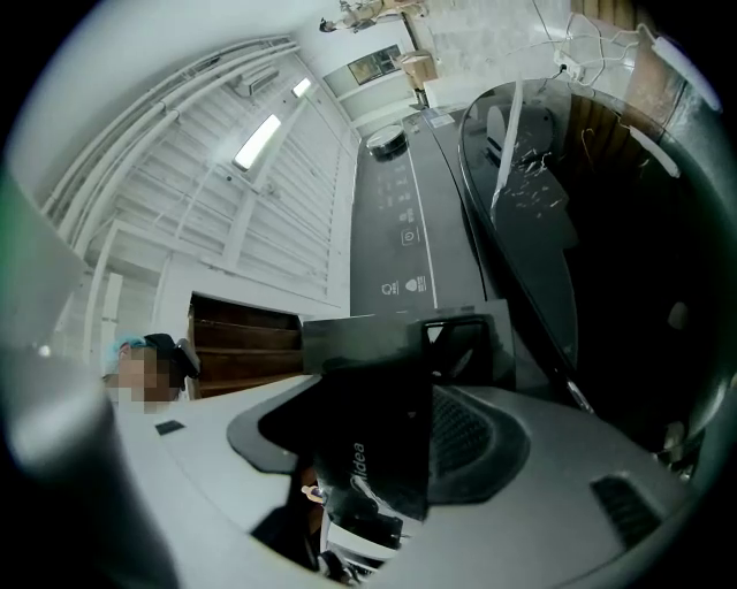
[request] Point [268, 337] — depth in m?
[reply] 1.58 meters
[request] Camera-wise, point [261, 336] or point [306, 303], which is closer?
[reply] point [261, 336]
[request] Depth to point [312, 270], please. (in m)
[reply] 2.63 meters
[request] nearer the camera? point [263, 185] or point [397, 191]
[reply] point [397, 191]
